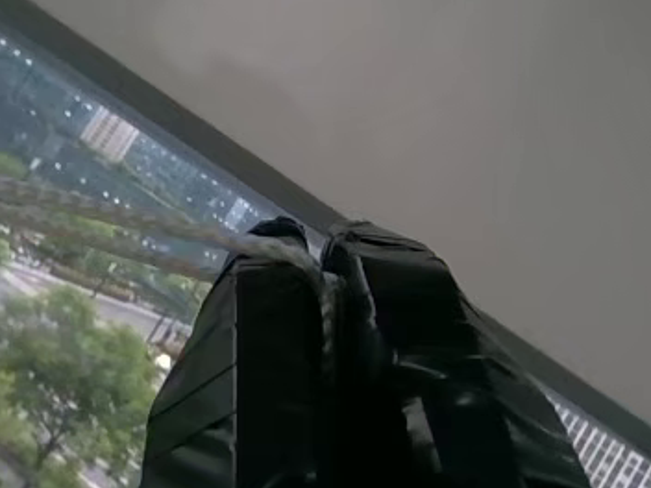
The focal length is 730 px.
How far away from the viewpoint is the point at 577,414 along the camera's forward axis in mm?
1041

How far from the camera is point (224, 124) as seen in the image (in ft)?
2.389

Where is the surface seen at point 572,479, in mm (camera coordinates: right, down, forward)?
(20, 19, 65)

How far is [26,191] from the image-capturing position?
0.089 m

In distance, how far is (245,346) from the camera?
0.067m

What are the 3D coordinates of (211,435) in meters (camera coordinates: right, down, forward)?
(-0.009, 0.016, 0.060)

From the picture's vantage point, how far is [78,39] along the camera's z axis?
654 millimetres

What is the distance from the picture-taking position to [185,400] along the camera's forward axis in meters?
0.066

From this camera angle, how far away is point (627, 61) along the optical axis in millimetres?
873

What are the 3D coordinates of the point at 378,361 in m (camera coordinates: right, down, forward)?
(0.005, 0.010, 0.068)

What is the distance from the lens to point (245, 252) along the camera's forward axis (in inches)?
3.39

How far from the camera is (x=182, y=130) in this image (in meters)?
0.721
